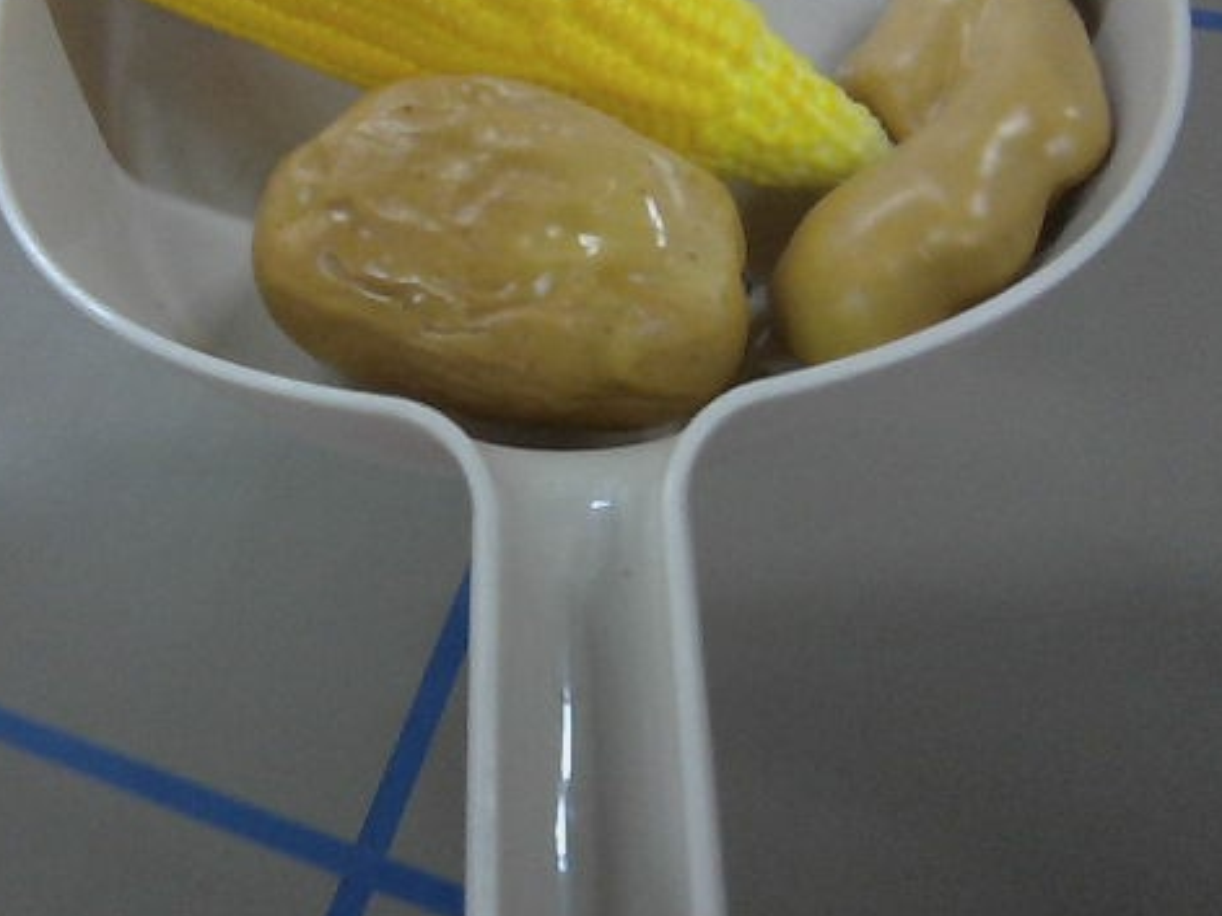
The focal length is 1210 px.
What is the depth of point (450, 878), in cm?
34.1
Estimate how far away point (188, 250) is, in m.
0.23
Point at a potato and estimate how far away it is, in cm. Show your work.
Position in the image: (494, 255)
Endpoints: (271, 178), (745, 332)
Apparent span = √((745 − 271)² + (332 − 178)²) = 498 px
True span ≈ 8.0 cm
Distance from the camera = focal length × true span / apparent span = 1210 × 8.0 / 498 = 19.4 cm
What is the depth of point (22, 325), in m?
0.47
